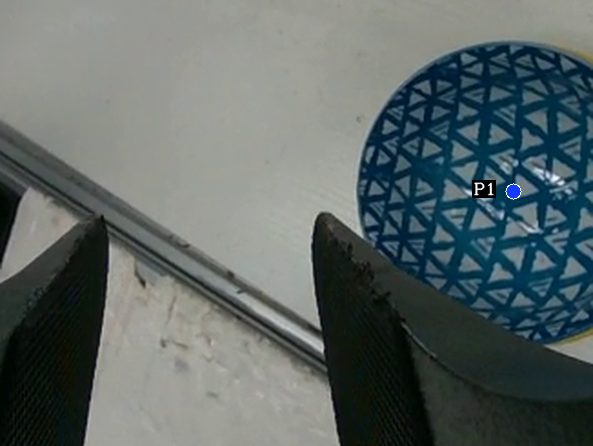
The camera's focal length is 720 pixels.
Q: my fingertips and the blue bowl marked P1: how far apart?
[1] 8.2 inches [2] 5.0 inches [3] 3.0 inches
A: 1
